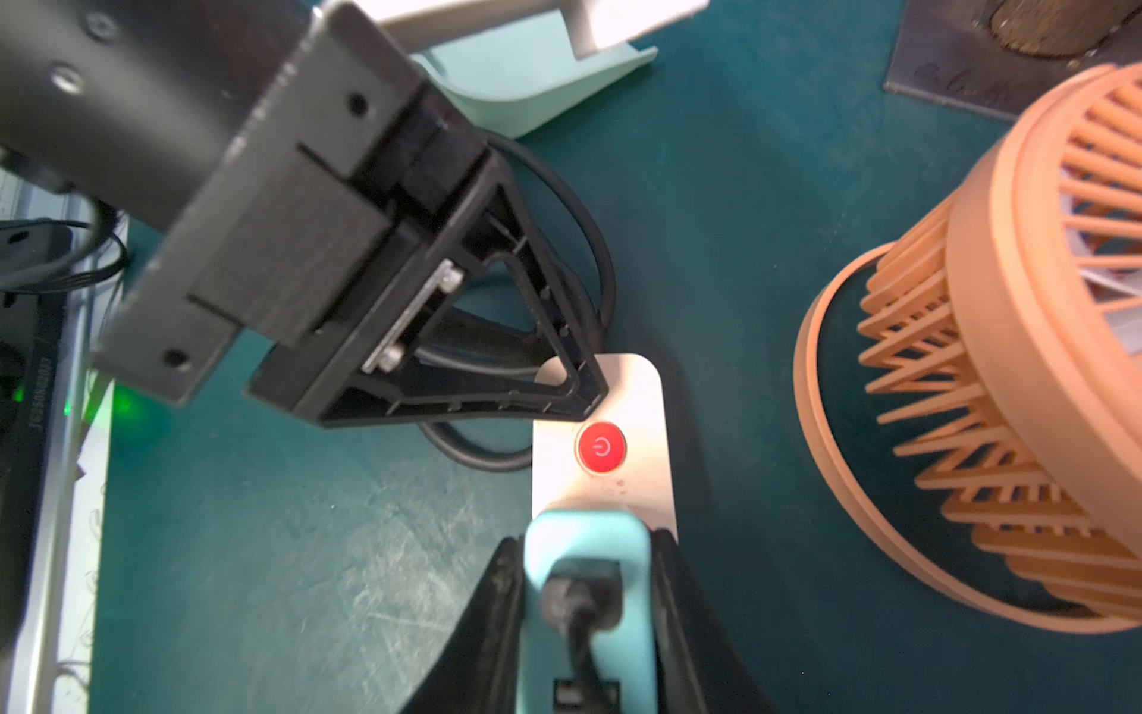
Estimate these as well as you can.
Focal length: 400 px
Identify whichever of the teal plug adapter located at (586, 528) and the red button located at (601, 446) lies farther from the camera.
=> the red button
